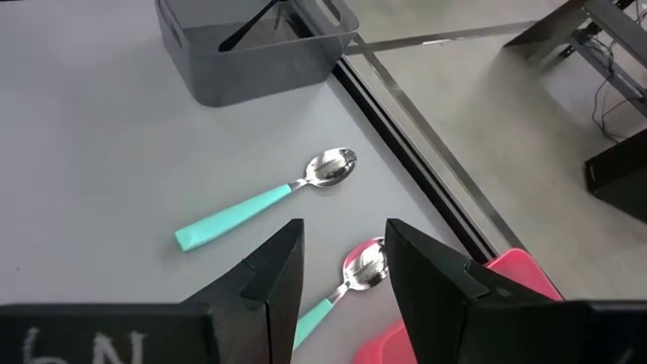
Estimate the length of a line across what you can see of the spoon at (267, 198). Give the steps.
Physical size ≈ 18.9 cm
Endpoints: (179, 243), (355, 155)
Apparent size = √((355 - 179)² + (243 - 155)²) = 197 px
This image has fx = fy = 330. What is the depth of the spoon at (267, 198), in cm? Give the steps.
Depth = focal length × physical size / apparent size = 330 × 18.9 / 197 = 31.7 cm
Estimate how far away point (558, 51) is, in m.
2.662
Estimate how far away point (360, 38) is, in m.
1.929
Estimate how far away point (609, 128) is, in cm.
238.2
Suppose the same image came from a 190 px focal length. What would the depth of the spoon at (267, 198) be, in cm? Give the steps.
Depth = focal length × physical size / apparent size = 190 × 18.9 / 197 = 18.2 cm
